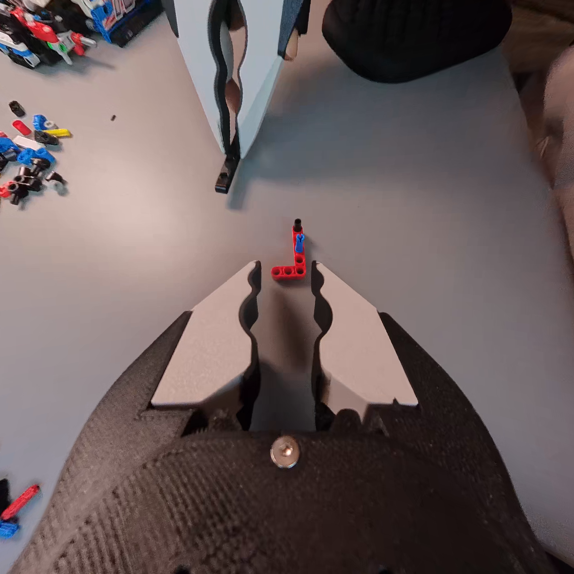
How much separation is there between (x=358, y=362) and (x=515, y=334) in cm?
15.3

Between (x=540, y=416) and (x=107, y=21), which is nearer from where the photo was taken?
(x=540, y=416)

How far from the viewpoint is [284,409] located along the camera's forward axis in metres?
0.14

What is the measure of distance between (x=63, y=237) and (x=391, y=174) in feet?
0.83

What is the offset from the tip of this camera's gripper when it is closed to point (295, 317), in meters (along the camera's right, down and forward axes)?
(0.006, 0.034, 0.006)

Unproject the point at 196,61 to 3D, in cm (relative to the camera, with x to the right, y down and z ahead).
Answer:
(-5.6, -13.9, 14.8)

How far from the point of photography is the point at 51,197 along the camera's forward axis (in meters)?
0.18

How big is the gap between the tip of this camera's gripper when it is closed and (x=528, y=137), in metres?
0.25

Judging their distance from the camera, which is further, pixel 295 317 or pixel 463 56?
pixel 463 56

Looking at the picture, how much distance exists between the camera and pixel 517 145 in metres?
0.21

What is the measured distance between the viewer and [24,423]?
0.14 m

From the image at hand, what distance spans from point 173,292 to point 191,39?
0.15 meters

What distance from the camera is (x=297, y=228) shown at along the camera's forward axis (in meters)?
0.17

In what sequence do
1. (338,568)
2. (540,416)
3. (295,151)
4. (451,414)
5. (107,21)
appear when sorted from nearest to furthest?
(338,568) < (451,414) < (540,416) < (295,151) < (107,21)

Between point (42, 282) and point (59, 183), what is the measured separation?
7.8cm

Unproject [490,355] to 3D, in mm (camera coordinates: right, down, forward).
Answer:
(129, 44, 154)

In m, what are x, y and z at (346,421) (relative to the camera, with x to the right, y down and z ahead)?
(0.014, 0.033, 0.058)

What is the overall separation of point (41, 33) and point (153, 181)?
16.7 centimetres

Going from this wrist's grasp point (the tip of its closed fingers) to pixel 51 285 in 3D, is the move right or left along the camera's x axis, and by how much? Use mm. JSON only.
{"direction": "left", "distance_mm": 158}

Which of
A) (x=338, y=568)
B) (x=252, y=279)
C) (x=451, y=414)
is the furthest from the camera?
(x=252, y=279)

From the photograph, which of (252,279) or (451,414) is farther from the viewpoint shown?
(252,279)

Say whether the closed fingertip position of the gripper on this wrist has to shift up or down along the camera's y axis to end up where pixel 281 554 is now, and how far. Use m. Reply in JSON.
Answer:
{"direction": "down", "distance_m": 0.057}

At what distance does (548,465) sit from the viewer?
0.13m

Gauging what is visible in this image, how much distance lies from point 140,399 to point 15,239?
0.20m

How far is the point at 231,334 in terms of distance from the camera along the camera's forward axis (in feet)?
0.28

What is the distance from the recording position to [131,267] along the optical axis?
0.17m

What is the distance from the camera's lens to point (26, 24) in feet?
0.68
